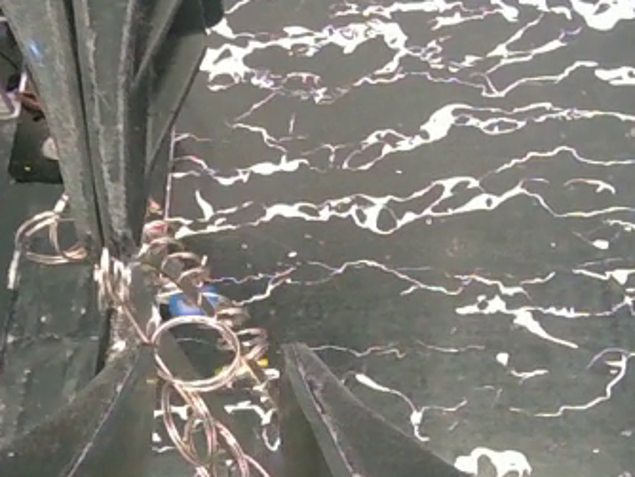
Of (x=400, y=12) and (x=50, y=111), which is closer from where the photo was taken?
(x=50, y=111)

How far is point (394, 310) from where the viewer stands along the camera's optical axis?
43.4 cm

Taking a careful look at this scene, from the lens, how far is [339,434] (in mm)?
97

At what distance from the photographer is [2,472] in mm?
78

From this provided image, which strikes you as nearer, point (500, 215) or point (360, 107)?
point (500, 215)

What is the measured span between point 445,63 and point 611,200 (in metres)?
0.139

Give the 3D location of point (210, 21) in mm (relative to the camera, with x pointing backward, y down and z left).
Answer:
(-219, -64, 32)

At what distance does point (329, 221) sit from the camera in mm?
463

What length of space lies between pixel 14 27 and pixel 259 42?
1.262 ft

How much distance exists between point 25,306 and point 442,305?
254 millimetres

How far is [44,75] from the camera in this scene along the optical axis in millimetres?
162

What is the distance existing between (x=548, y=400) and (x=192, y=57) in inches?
11.22

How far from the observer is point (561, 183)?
0.466 m

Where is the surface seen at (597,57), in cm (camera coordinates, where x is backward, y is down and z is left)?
(-50.7, -11.6, -17.8)

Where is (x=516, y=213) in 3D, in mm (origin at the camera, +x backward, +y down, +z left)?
(-458, -14, -115)

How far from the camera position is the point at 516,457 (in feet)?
1.291

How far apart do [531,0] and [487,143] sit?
0.397ft

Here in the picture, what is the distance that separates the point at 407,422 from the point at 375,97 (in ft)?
0.709

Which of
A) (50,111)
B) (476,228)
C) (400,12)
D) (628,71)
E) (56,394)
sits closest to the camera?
(50,111)

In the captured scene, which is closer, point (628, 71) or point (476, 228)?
point (476, 228)

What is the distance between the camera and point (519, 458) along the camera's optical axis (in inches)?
15.47

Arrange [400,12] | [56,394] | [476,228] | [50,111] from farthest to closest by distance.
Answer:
[400,12] > [476,228] > [56,394] > [50,111]

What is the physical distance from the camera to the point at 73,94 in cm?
16.3
